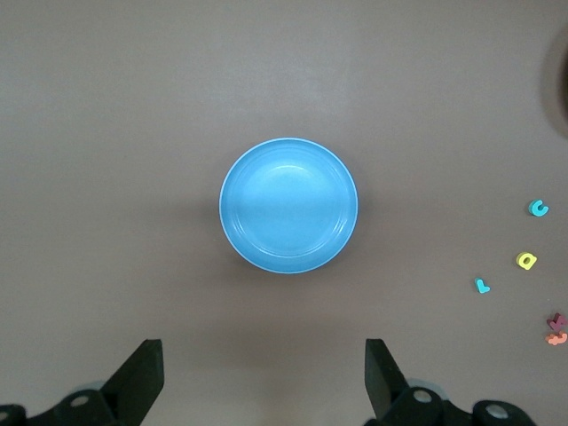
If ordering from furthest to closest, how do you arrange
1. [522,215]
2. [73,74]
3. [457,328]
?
[457,328] > [522,215] > [73,74]

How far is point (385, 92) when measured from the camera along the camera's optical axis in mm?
483

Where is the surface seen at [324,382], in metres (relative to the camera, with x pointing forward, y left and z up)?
(0.582, -0.064, -0.282)

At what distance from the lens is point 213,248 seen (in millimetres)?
527

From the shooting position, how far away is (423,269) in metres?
0.542

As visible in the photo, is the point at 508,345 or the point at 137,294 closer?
the point at 137,294

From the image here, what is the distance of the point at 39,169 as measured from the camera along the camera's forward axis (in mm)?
496

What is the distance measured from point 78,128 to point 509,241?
66.8 cm

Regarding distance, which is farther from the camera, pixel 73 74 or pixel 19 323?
pixel 19 323

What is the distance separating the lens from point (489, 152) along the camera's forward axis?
50.3 cm

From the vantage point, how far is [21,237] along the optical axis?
517mm

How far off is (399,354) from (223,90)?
50.3cm

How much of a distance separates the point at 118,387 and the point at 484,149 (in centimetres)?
54.4

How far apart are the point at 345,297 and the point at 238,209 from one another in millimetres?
221

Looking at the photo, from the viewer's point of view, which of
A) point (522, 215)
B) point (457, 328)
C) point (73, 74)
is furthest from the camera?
point (457, 328)

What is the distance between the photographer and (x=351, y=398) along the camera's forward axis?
23.21 inches

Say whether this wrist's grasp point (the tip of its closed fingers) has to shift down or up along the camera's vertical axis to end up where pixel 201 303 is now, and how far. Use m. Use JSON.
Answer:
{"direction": "down", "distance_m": 0.075}

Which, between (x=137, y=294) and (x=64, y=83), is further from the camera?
(x=137, y=294)

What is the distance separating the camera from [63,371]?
1.865 feet

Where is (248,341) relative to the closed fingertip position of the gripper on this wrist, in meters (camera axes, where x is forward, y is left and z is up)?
(0.397, 0.053, -0.141)

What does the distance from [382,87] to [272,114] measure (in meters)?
0.159

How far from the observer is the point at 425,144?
1.638 ft

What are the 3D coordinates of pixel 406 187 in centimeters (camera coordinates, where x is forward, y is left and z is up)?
(51.3, -17.8, 4.4)

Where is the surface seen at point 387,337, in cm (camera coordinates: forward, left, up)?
(56.6, -16.6, -20.0)

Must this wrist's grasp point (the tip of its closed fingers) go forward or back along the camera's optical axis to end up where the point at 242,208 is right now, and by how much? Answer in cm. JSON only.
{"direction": "forward", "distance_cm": 34.2}

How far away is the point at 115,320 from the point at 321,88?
480mm

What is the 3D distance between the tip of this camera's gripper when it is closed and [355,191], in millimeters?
354
